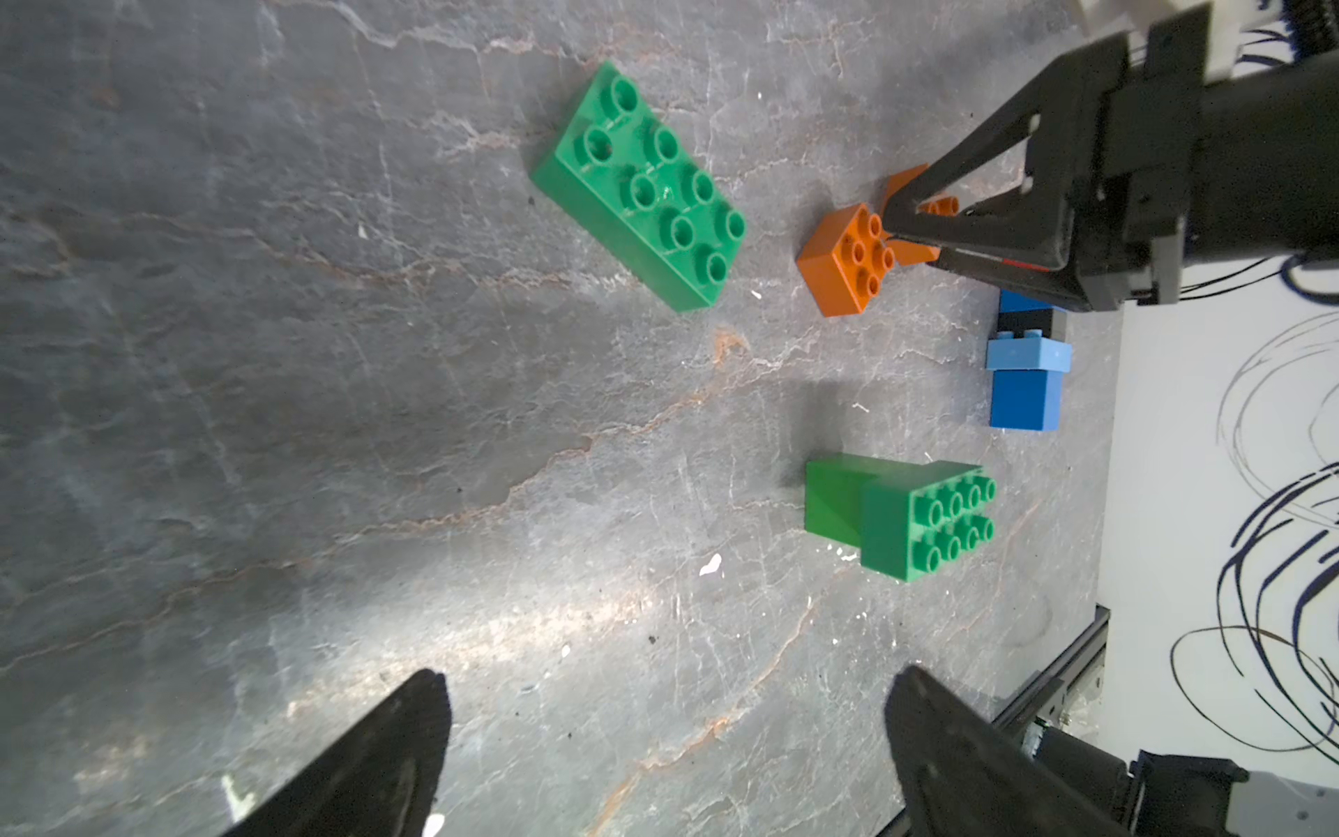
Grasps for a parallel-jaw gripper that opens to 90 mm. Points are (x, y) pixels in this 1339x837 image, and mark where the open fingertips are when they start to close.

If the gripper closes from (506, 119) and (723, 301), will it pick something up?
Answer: Yes

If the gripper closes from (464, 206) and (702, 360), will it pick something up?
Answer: No

